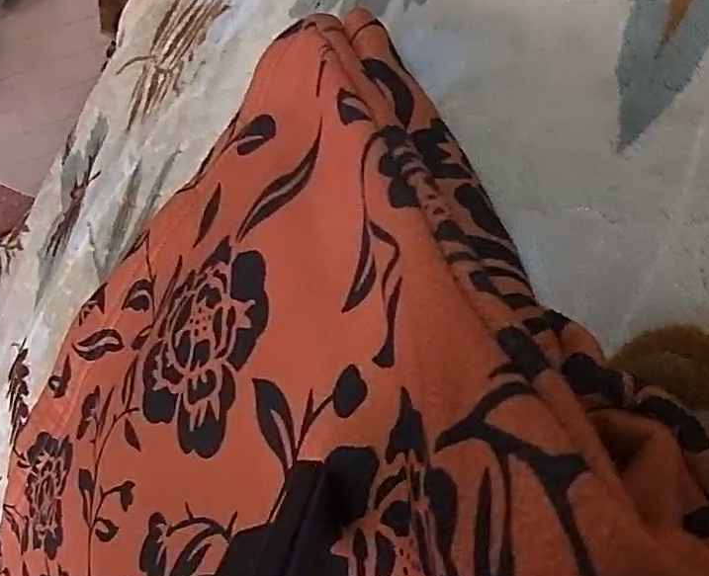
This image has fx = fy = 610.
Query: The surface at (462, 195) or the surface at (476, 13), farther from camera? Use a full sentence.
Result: Of the pair the surface at (462, 195) and the surface at (476, 13), the one farther out is the surface at (476, 13).
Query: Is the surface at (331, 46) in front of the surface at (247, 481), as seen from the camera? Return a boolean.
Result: false
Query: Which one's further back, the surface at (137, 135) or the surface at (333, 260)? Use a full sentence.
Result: As for the surface at (137, 135) and the surface at (333, 260), the farther away is the surface at (137, 135).
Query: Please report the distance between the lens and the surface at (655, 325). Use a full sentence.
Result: In camera coordinates, the surface at (655, 325) has a depth of 11.2 centimeters.
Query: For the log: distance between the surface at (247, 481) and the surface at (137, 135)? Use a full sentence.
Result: In the real scene, the surface at (247, 481) and the surface at (137, 135) are separated by 30.3 centimeters, point to point.
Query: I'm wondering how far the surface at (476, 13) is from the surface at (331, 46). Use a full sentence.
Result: Measured in 3D, the distance from the surface at (331, 46) to the surface at (476, 13) is 4.9 centimeters.
